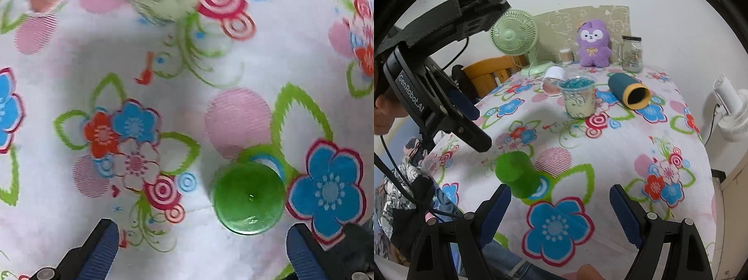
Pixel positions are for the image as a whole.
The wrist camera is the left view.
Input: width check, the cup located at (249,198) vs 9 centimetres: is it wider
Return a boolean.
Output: false
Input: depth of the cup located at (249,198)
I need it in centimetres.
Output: About 16.3 centimetres from the camera.
